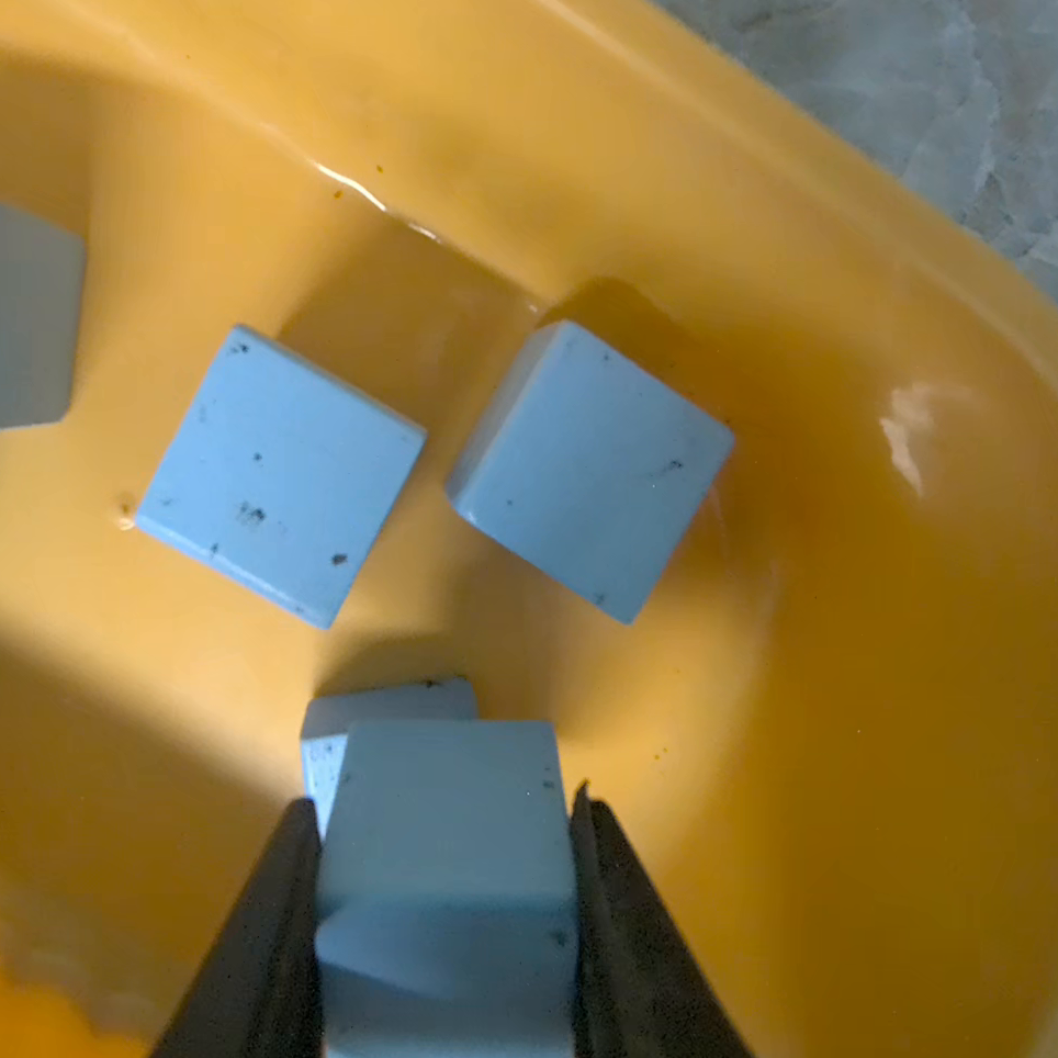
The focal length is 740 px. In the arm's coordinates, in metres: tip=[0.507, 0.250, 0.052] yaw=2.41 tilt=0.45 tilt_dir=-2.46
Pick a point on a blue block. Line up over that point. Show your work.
Blue block: at (450, 863)
Going straight down, the gripper lands at: (441, 842)
Offset right in the image ≈ -0.001 m
Offset up in the image ≈ 0.006 m, after correcting for the viewing angle (in raw pixels, the point is below the landing spot)
Image right, in the arm's axes = (cos(yaw), sin(yaw)) = (cos(2.41), sin(2.41)) = (-0.744, 0.668)
Image up, in the arm's axes = (-sin(yaw), cos(yaw)) = (-0.668, -0.744)
Move = offset right × image right + offset up × image up = -0.001 × (-0.744, 0.668) + 0.006 × (-0.668, -0.744) = (-0.003, -0.005) m
New position = tip + move = (0.507, 0.250) + (-0.003, -0.005) = (0.504, 0.245) m
Distance to move = √((-0.003)² + (-0.005)²) = 0.006 m
Lined up before moving (within 0.02 m)? 0.006 < 0.02, so yes
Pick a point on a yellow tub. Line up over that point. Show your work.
Yellow tub: at (959, 281)
Going straight down, the gripper lands at: (441, 842)
Offset right in the image ≈ 0.048 m
Offset up in the image ≈ 0.063 m
Image right, in the arm's axes = (cos(yaw), sin(yaw)) = (cos(2.41), sin(2.41)) = (-0.744, 0.668)
Image up, in the arm's axes = (-sin(yaw), cos(yaw)) = (-0.668, -0.744)
Move = offset right × image right + offset up × image up = 0.048 × (-0.744, 0.668) + 0.063 × (-0.668, -0.744) = (-0.078, -0.015) m
New position = tip + move = (0.507, 0.250) + (-0.078, -0.015) = (0.429, 0.235) m
Distance to move = √((-0.078)² + (-0.015)²) = 0.079 m
Lined up before moving (within 0.02 m)? 0.079 ≥ 0.02, so no
